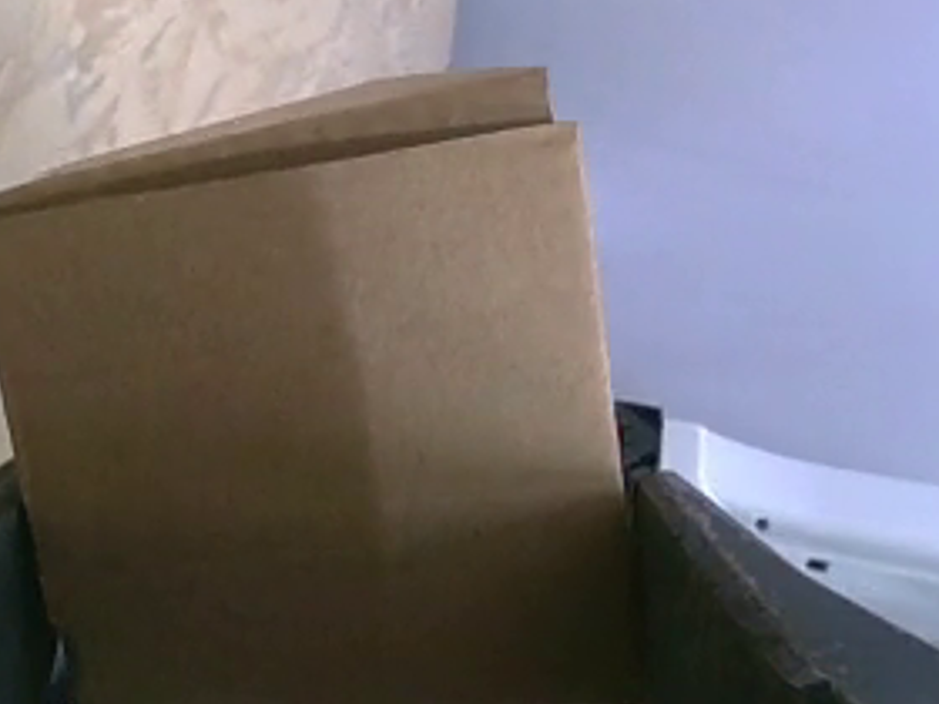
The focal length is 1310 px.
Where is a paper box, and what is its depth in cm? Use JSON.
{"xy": [303, 336], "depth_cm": 12.5}
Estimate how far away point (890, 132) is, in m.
0.761
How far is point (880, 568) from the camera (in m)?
0.505
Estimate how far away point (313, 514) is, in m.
0.127
